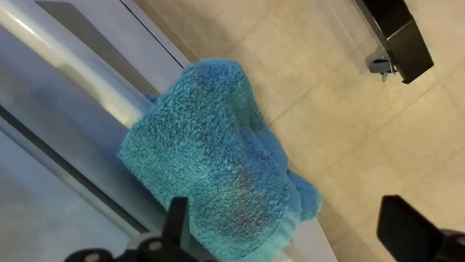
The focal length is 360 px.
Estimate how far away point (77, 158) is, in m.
0.21
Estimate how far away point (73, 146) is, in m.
0.22
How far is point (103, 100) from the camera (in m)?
0.20
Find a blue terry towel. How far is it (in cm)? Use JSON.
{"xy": [202, 153], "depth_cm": 19.9}
